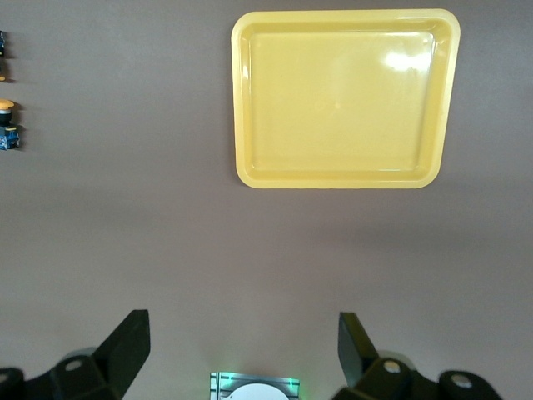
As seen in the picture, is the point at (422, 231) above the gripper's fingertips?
yes
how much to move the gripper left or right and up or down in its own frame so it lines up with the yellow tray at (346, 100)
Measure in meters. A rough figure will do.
0.14 to the right, then 0.18 up
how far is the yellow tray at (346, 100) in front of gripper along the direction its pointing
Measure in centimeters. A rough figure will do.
38
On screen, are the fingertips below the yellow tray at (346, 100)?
yes
